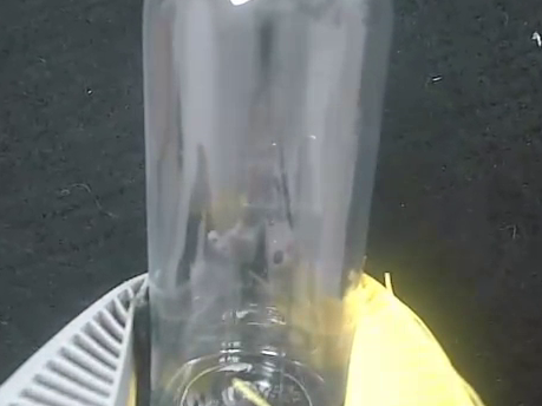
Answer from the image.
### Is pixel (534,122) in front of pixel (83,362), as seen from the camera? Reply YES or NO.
NO.

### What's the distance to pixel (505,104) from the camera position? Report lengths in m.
I'd say 0.207m.

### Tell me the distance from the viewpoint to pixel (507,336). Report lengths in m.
About 0.199m from the camera.

